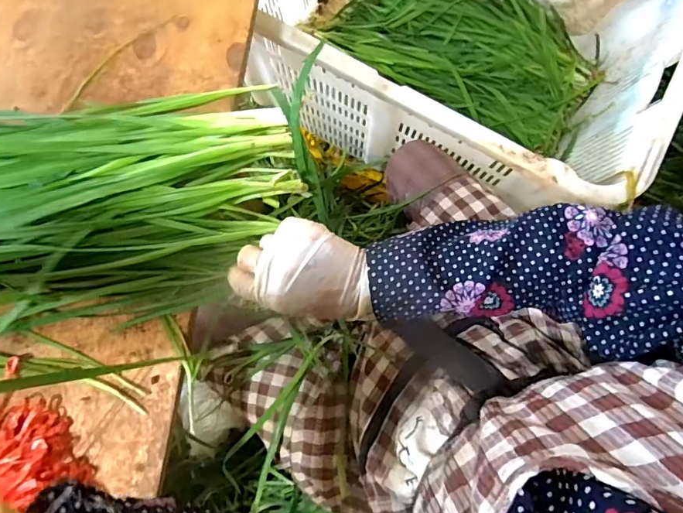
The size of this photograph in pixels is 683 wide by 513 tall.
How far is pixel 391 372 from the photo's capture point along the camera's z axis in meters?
0.47

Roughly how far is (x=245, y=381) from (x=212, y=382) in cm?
4.2

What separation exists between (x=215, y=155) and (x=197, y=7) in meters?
0.22

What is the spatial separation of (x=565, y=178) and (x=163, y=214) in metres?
0.45

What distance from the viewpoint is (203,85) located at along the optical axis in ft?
1.53

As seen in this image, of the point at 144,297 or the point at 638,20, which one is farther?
the point at 638,20

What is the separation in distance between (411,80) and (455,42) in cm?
14.8

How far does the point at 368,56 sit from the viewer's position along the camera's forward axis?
31.98 inches

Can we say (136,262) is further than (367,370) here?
No

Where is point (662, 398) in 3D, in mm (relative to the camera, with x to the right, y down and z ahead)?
(165, 73, 227)

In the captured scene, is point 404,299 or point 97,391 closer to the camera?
point 404,299

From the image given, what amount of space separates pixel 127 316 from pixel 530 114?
0.69m

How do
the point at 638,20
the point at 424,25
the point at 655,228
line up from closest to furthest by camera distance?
the point at 655,228
the point at 638,20
the point at 424,25

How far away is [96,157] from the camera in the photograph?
38.4cm

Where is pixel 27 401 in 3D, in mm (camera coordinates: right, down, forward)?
(-276, 127, 403)

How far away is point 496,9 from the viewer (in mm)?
815

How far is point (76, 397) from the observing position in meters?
0.41

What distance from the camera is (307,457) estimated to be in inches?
19.75

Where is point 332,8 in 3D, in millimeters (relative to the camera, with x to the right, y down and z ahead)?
(-20, -543, 953)

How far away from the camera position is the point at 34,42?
474mm

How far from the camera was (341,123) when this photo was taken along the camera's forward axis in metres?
0.77

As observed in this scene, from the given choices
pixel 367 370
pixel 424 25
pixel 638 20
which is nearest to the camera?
pixel 367 370

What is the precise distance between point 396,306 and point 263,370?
256 millimetres
